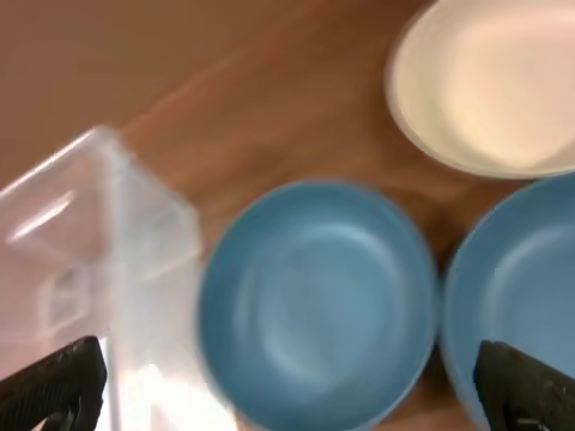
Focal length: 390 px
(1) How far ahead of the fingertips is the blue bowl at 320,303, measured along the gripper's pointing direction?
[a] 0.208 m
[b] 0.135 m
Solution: [a] 0.208 m
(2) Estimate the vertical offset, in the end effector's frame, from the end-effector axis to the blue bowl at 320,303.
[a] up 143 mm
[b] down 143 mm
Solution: [b] down 143 mm
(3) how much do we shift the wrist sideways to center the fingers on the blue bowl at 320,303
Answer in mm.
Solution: right 17 mm
